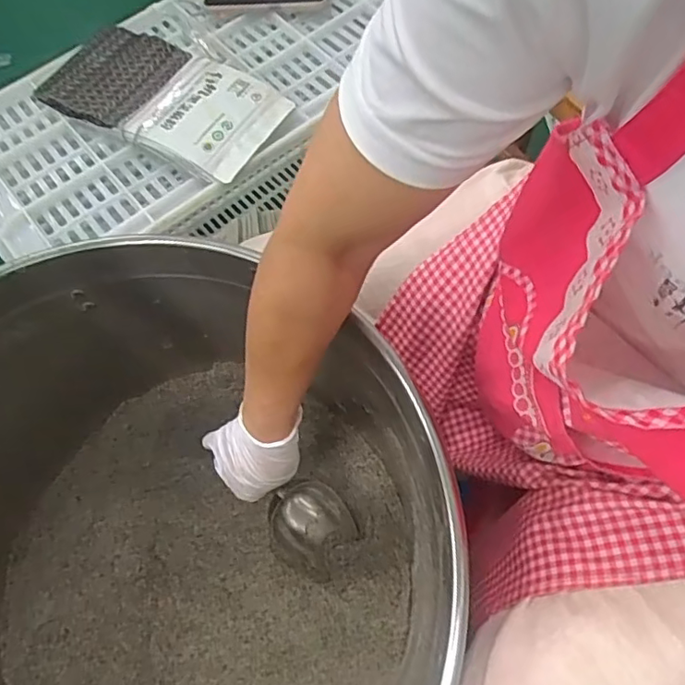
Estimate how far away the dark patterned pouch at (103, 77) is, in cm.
69.7
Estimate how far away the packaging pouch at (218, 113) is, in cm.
64.9
